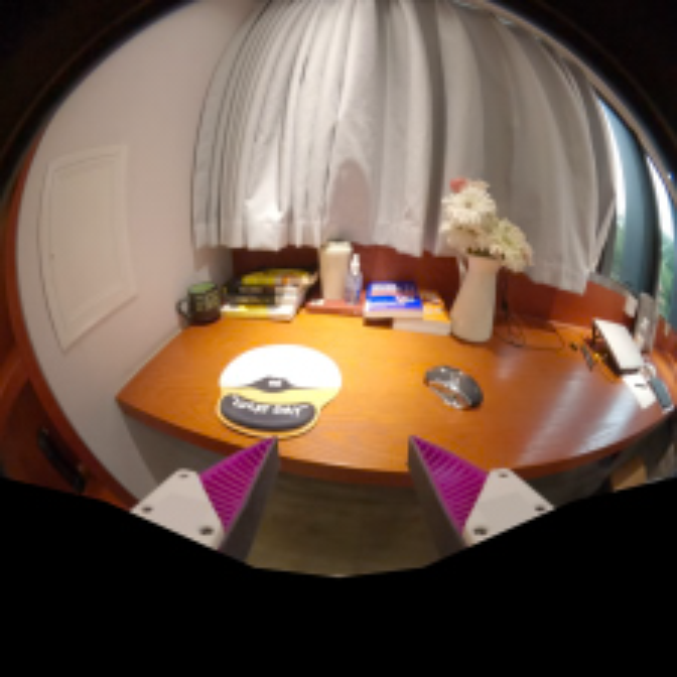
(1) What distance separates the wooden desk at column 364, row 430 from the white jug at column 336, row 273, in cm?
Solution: 44.8 centimetres
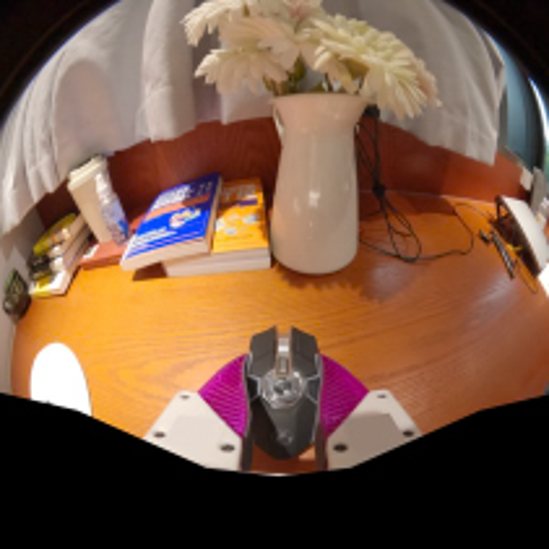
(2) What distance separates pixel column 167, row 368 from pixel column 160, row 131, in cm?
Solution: 27.8 centimetres
